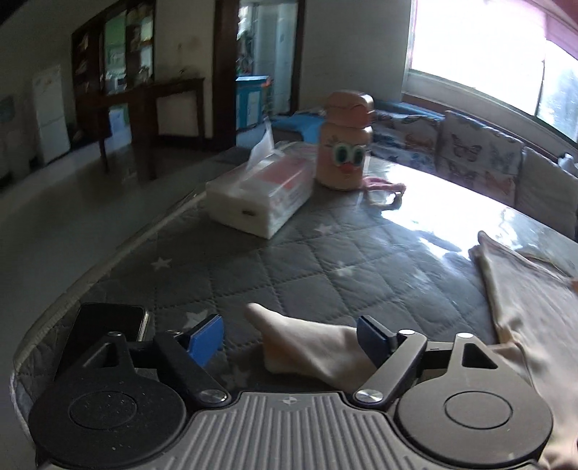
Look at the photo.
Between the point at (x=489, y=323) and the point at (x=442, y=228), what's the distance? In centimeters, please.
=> Approx. 17.4 centimeters
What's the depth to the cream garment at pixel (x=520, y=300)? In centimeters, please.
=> Approx. 24.1 centimeters
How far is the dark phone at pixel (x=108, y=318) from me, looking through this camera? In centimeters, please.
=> Approx. 18.3 centimeters
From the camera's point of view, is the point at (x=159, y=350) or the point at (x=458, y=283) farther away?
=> The point at (x=458, y=283)
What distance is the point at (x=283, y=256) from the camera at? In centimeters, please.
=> Approx. 27.8 centimeters
